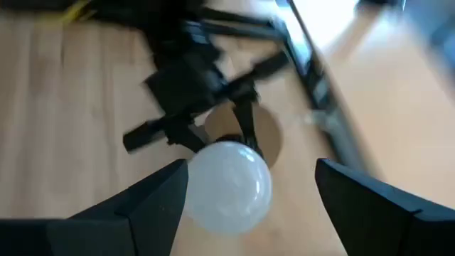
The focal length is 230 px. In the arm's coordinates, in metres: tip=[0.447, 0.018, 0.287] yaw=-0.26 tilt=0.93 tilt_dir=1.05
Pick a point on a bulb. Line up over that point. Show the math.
Bulb: at (227, 186)
Where the gripper would land: (222, 193)
Gap right in the image ~ 0.003 m
Gap up in the image ~ 0.005 m
Image right, in the arm's axes = (cos(yaw), sin(yaw)) = (cos(-0.26), sin(-0.26)) = (0.966, -0.257)
Image up, in the arm's axes = (-sin(yaw), cos(yaw)) = (0.257, 0.966)
Move = gap right * image right + gap up * image up = 0.003 * (0.966, -0.257) + 0.005 * (0.257, 0.966) = (0.004, 0.004) m
New position = tip + move = (0.447, 0.018) + (0.004, 0.004) = (0.451, 0.022) m
Distance to move = sqrt(0.004**2 + 0.004**2) = 0.006 m
Lined up to begin with (within 0.02 m)? 0.006 < 0.02, so yes
